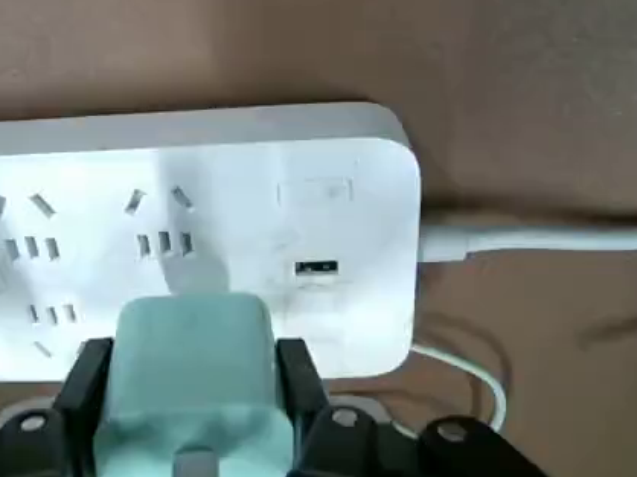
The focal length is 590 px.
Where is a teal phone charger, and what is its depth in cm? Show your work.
Position in the image: (191, 387)
Opposite edges: (102, 405), (281, 392)
Size in the image = √((281 - 102)² + (405 - 392)²) = 179 px
True size ≈ 3.8 cm
Depth = focal length · true size / size in the image = 590 · 3.8 / 179 = 12.5 cm
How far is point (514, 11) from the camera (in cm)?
16.7
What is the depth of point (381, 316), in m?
0.181
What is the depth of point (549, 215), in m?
0.195
